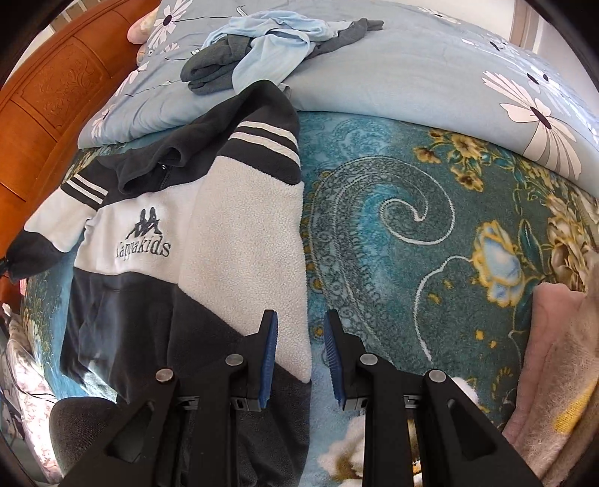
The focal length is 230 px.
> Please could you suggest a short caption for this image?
Gripper above a fleece top on a bed
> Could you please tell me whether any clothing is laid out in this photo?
Yes, there is.
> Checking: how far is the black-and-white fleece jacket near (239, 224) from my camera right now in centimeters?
16.1
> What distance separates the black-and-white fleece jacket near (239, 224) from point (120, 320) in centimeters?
18.7
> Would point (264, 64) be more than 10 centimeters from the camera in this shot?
Yes
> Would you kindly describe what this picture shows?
A two-fingered black gripper is held over a bed with floral bedding, where a black-and-white fleece top is spread out near some crumpled blue and grey clothes.
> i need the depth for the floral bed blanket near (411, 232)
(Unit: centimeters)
18.6
